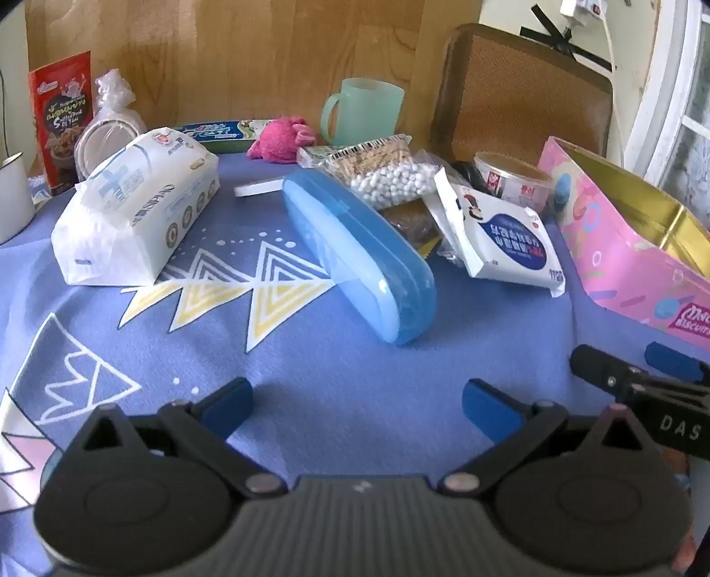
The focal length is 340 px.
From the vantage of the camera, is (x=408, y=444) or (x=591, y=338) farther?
(x=591, y=338)

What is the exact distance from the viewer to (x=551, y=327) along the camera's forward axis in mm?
197

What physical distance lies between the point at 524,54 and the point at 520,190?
1.023ft

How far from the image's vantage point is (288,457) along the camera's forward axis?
0.125 metres

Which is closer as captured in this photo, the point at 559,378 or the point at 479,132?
the point at 559,378

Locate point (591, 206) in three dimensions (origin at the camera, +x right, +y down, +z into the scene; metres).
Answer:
(0.215, -0.078, 0.244)

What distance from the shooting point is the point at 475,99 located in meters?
0.421

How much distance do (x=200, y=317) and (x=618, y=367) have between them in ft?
0.753

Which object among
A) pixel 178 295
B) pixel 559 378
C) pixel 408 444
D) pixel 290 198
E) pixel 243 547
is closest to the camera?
pixel 243 547

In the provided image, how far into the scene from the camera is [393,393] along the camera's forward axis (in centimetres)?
15.4

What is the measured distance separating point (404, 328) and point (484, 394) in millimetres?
53

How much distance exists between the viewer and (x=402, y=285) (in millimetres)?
155

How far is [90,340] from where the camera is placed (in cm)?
15.1

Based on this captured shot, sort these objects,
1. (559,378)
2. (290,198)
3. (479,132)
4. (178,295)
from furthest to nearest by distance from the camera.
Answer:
(479,132) → (290,198) → (178,295) → (559,378)

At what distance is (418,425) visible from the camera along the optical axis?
14.2cm

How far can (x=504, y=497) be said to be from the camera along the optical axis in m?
0.049

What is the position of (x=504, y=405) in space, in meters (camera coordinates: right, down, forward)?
(0.053, 0.041, 0.105)

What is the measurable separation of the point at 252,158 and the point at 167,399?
322mm

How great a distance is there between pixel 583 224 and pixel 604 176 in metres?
0.256

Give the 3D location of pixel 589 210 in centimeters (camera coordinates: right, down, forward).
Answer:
(21.4, -7.5, 24.7)

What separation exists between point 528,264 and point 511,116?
37.1cm

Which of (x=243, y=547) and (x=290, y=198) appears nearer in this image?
(x=243, y=547)

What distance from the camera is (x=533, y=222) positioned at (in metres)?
0.229
